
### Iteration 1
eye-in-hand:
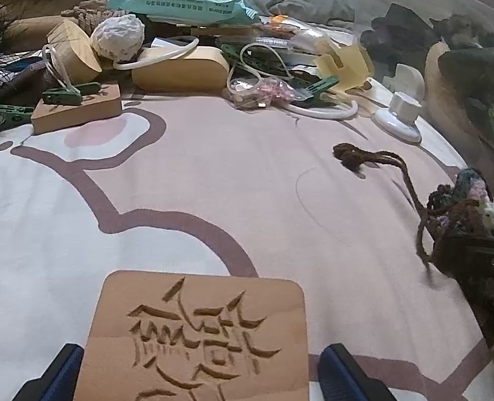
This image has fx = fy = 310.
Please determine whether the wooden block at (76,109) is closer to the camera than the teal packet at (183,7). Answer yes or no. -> Yes.
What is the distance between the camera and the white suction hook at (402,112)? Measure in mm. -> 262 mm.
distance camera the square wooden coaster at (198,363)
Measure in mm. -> 85 mm.
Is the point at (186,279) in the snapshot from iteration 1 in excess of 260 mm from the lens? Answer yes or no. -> No.
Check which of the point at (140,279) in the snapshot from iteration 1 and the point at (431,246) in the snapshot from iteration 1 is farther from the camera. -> The point at (431,246) in the snapshot from iteration 1.

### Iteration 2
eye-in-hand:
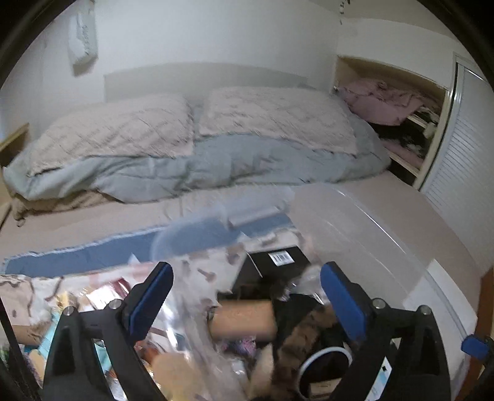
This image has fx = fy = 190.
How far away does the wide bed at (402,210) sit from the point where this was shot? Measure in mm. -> 580 mm.
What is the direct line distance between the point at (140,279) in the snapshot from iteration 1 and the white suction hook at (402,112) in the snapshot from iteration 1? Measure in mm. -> 268 mm.
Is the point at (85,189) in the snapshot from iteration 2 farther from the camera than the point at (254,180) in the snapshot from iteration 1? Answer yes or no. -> Yes.
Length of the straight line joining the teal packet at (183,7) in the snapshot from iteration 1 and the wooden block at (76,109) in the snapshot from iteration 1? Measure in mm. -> 138 mm.
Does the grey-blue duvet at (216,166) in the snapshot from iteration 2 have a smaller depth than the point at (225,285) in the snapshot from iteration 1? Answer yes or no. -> No.
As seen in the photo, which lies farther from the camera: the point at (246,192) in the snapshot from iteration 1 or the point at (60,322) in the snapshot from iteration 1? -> The point at (246,192) in the snapshot from iteration 1.
